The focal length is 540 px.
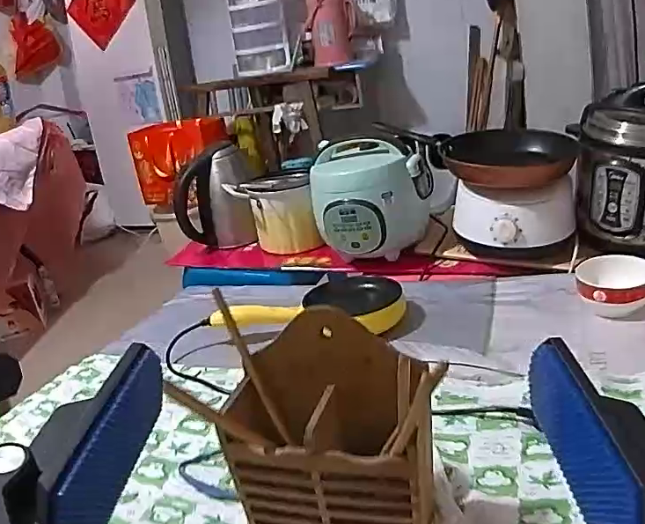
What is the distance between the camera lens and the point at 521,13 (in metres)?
1.939

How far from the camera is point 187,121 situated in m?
2.040

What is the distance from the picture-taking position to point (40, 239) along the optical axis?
1926mm

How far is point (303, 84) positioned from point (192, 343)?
1.560 meters

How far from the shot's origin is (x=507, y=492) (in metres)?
0.422

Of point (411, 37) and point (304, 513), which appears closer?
point (304, 513)

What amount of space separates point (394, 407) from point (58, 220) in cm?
196.4

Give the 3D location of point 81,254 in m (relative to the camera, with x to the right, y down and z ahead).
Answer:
(-1.250, -0.019, 2.619)

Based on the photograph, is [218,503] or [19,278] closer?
[218,503]

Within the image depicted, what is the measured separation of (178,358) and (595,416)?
0.716 metres

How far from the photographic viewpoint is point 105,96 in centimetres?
248.2

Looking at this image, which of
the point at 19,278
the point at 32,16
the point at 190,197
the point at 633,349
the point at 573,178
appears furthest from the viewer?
the point at 32,16

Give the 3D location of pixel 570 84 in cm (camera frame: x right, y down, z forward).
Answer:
(103.8, -72.3, 200.8)

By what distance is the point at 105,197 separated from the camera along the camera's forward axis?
9.210 feet

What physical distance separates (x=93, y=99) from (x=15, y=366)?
8.827ft

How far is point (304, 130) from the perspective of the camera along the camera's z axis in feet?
6.966

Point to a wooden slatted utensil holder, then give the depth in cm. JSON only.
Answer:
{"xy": [338, 495], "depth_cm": 36.5}

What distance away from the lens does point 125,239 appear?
2.761 meters
